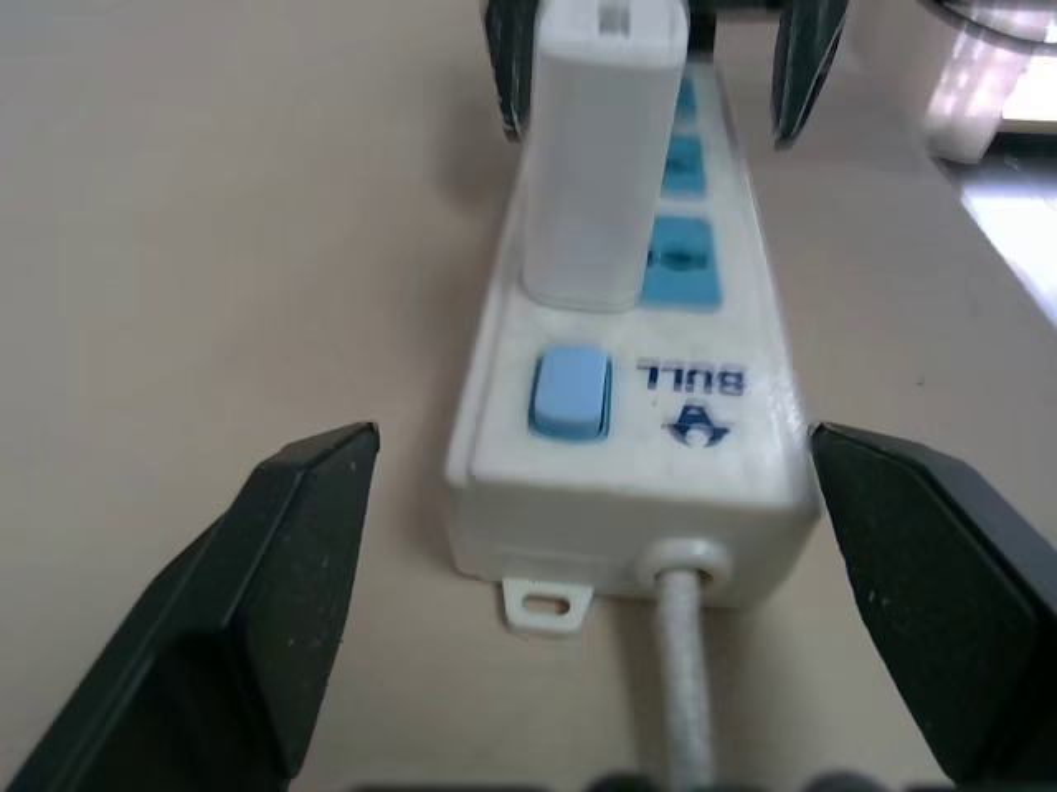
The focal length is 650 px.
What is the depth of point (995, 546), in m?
0.06
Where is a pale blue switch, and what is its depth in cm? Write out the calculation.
Pixel: (570, 391)
Opposite edges: (534, 390), (608, 395)
Size in the image = sqrt((608 - 534)**2 + (395 - 390)**2) = 74 px
Physical size ~ 1.2 cm
Distance = focal length * physical size / size in the image = 650 * 1.2 / 74 = 10.5 cm
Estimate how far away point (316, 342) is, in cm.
15.5
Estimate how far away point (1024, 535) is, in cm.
6.5
